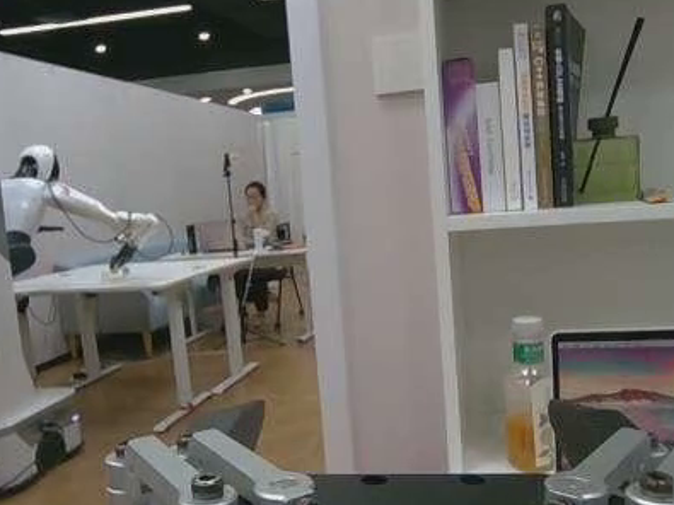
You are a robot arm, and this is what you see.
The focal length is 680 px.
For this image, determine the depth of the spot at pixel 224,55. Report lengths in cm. 648 centimeters
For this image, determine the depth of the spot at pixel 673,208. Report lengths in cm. 78 centimeters
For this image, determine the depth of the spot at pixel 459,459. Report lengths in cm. 88 centimeters
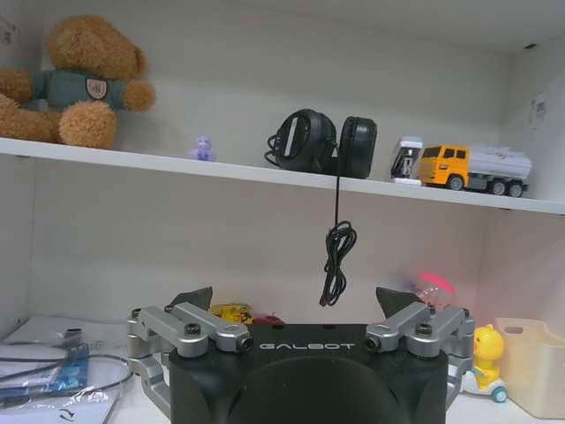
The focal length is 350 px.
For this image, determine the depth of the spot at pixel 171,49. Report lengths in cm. 66 centimeters
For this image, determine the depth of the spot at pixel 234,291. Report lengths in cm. 72 centimeters
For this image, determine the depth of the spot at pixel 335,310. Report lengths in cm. 76 centimeters
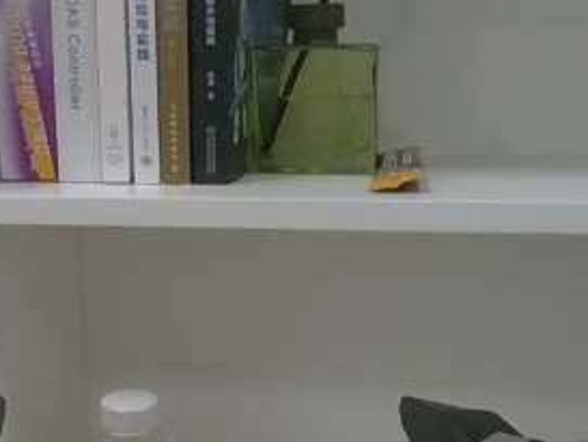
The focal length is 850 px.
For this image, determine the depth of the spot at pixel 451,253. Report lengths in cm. 74 centimeters
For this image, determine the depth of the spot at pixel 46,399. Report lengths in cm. 66 centimeters
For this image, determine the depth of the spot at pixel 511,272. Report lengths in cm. 74 centimeters
